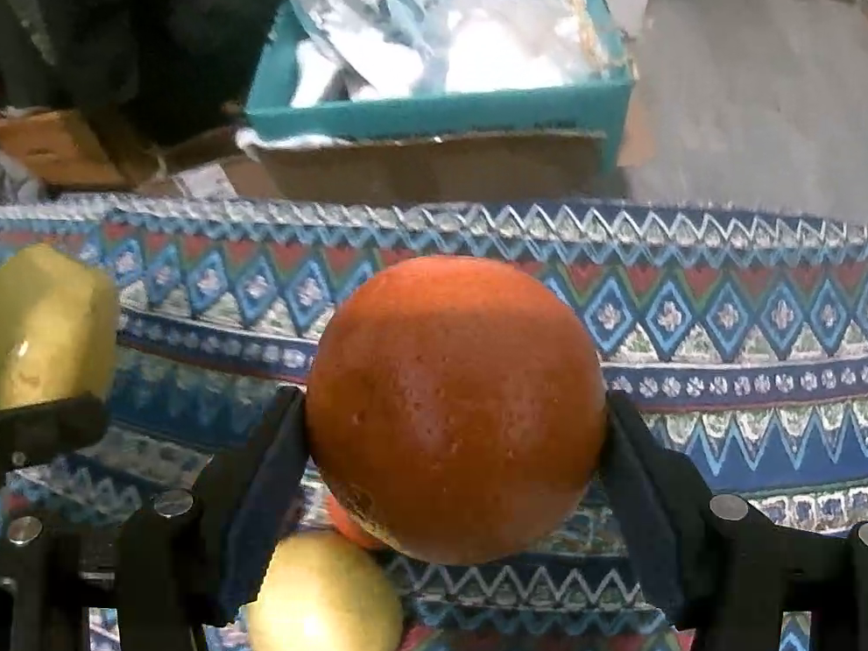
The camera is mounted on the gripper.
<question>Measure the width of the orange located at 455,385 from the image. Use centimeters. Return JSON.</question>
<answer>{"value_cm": 5.8}</answer>
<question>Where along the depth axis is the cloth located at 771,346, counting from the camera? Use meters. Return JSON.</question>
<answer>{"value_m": 0.275}</answer>
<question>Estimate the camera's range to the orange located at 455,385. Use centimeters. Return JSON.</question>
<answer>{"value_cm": 8.8}</answer>
